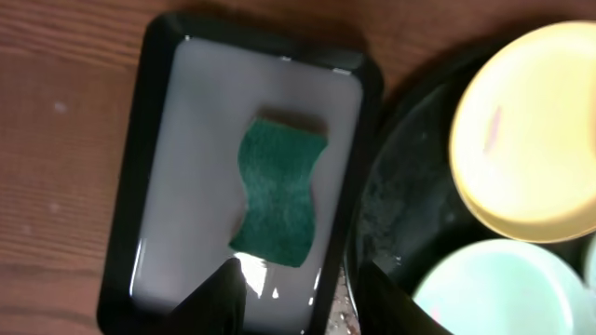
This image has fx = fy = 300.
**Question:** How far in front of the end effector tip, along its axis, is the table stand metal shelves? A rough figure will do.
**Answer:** No table stand metal shelves in this image

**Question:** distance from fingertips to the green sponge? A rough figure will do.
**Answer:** 15 cm

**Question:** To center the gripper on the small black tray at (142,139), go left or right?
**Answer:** Left

